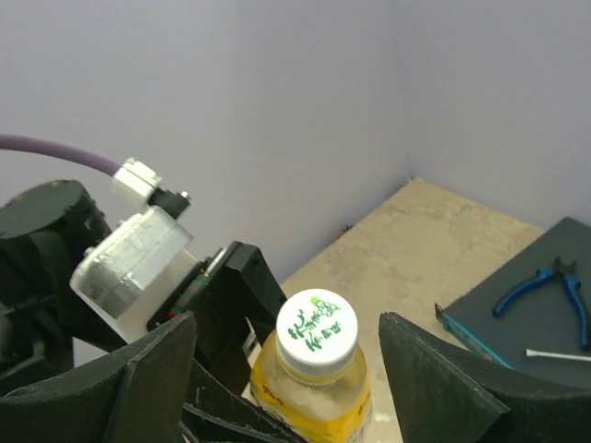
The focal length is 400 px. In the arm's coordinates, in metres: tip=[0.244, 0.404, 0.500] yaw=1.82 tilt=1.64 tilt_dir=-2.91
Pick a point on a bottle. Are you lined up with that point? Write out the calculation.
Bottle: at (309, 373)
Where the gripper would land if it went straight down: (286, 324)
Error right in the image ≈ 0.006 m
Error up in the image ≈ -0.015 m
Image right, in the arm's axes = (cos(yaw), sin(yaw)) = (cos(1.82), sin(1.82)) = (-0.247, 0.969)
Image up, in the arm's axes = (-sin(yaw), cos(yaw)) = (-0.969, -0.247)
Move = error right * image right + error up * image up = 0.006 * (-0.247, 0.969) + (-0.015) * (-0.969, -0.247) = (0.013, 0.010) m
New position = tip + move = (0.244, 0.404) + (0.013, 0.010) = (0.257, 0.414) m
Length of the move = sqrt(0.013^2 + 0.010^2) = 0.016 m
Lined up (within 0.02 m)? 0.016 < 0.02, so yes
